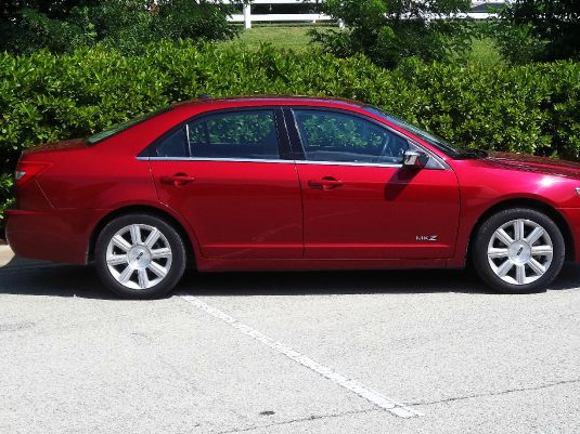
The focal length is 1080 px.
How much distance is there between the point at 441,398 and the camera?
240 inches

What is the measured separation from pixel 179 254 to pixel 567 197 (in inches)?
121

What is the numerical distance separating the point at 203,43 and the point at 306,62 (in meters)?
1.20

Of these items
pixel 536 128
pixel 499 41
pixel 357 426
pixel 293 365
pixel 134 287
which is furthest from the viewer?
pixel 499 41

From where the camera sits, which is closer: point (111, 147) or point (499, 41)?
point (111, 147)

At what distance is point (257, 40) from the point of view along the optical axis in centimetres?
2464

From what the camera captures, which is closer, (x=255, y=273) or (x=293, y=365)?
(x=293, y=365)

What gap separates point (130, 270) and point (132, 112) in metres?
2.65

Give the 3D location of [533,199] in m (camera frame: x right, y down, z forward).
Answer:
(1.92, -0.14, 8.47)

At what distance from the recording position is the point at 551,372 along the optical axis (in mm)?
6549

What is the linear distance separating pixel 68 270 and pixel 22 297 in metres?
1.04

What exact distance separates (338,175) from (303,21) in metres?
21.0

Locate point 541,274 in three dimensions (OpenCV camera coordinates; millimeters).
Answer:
(1988, 454, 8506)

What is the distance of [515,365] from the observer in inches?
264

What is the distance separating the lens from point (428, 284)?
9.02 meters

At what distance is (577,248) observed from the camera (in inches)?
336

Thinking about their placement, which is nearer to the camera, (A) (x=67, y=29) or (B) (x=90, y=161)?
(B) (x=90, y=161)

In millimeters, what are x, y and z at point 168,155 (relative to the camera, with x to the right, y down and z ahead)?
(-938, -478, 8368)

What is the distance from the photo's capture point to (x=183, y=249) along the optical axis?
830cm

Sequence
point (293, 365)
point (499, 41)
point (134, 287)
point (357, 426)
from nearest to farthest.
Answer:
point (357, 426) < point (293, 365) < point (134, 287) < point (499, 41)

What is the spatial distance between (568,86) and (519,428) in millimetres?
7675

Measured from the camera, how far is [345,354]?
274 inches

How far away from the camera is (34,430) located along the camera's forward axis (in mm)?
5639
